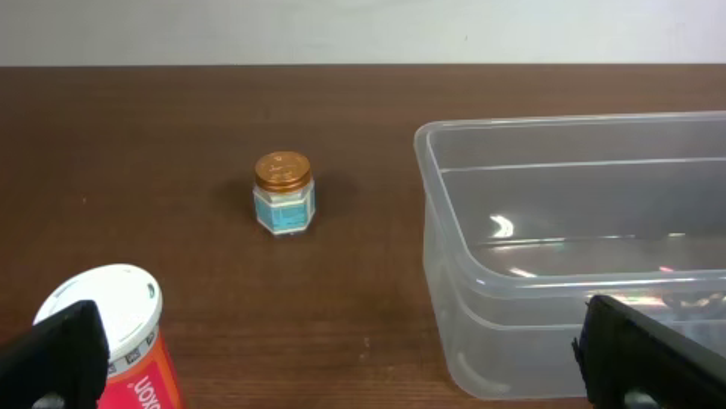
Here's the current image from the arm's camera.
For this image, determine the depth of the white cap at (120,285).
a. 11.6 cm
b. 16.3 cm
b
Is the white cap at (120,285) to your left, gripper-wise?
a. No
b. Yes
b
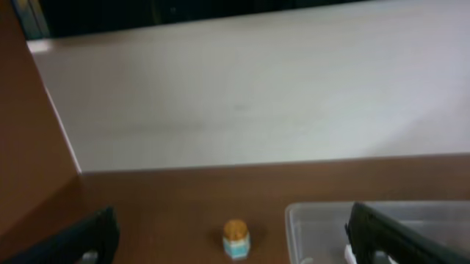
For this image, determine the depth of the gold-lidded Tiger Balm jar.
a. 38.5 cm
b. 21.8 cm
a
